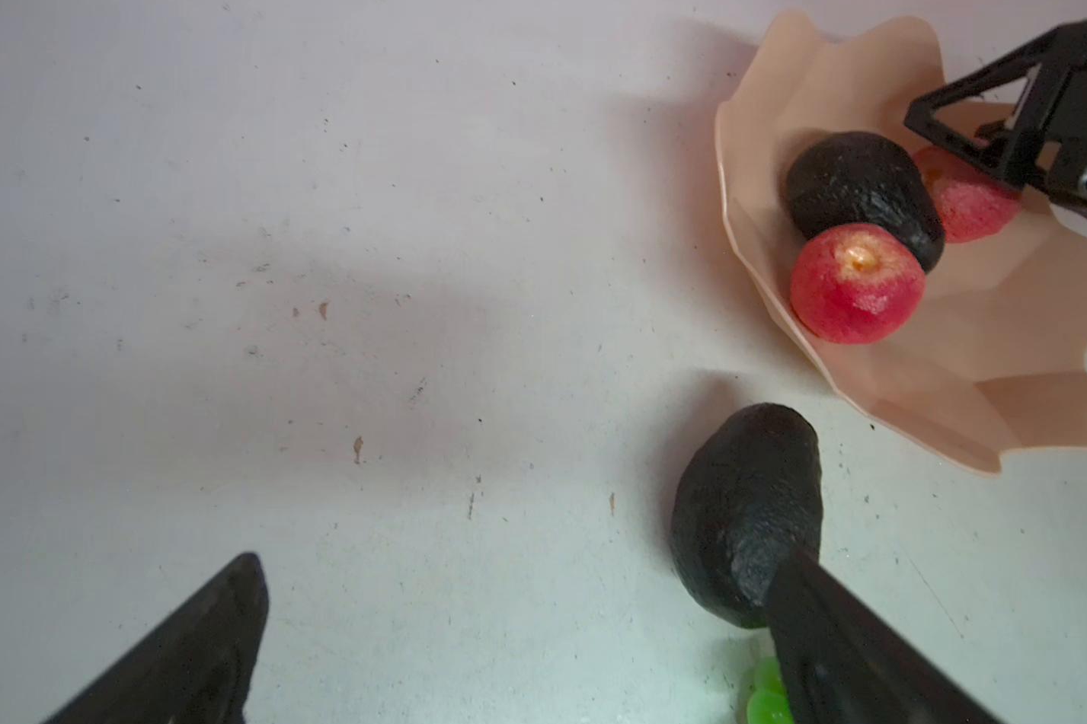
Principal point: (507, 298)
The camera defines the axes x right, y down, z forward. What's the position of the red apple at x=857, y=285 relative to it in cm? (16.6, -0.4, 24.8)
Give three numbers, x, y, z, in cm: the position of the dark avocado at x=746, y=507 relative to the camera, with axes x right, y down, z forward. (9.4, 8.0, 20.6)
